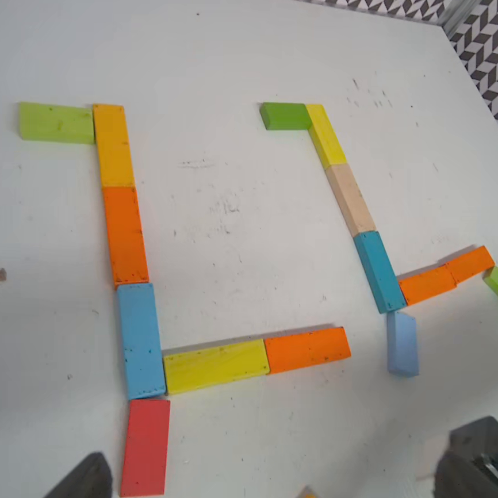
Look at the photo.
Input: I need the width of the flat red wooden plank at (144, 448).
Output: 3.1 centimeters
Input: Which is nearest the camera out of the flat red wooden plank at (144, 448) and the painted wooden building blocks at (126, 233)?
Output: the flat red wooden plank
